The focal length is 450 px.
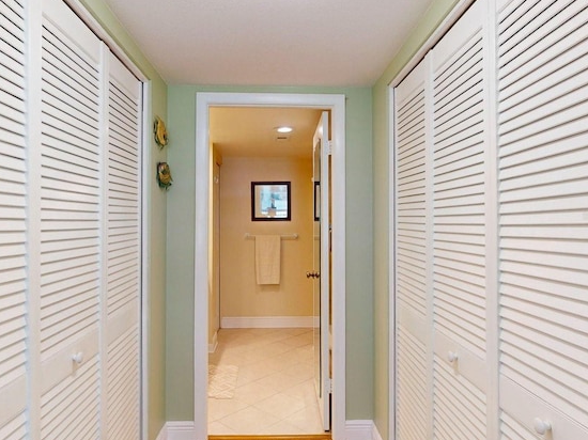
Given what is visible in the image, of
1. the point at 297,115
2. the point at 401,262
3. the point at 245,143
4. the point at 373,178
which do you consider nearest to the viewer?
the point at 401,262

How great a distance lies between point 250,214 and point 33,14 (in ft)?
14.8

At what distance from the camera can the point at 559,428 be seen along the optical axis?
1008mm

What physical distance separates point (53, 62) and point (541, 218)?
1.41 meters

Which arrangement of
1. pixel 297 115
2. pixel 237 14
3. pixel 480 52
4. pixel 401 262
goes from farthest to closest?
pixel 297 115 → pixel 401 262 → pixel 237 14 → pixel 480 52

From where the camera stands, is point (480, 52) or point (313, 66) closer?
point (480, 52)

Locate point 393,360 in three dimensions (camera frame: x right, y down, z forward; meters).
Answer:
(0.53, 0.74, 2.37)

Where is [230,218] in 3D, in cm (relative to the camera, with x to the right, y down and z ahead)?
(-81, -2, 564)

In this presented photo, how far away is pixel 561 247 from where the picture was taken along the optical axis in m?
1.00

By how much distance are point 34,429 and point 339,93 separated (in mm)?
2265

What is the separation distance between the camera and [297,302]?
5749mm

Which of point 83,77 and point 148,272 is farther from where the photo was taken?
point 148,272

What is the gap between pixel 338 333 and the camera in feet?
8.95

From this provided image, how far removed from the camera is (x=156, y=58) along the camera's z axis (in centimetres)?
223

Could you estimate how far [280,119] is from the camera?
3588 millimetres

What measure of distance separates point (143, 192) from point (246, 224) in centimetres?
342

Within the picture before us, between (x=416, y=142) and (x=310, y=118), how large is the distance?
5.49 ft

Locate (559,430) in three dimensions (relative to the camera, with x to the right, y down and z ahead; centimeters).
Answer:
(59, 47, 101)

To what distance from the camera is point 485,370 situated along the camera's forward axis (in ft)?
4.40

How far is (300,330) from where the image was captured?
18.2 ft

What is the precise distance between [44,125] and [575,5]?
1.36m

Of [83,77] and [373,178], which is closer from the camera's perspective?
[83,77]

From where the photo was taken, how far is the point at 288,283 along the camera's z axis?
5743 mm
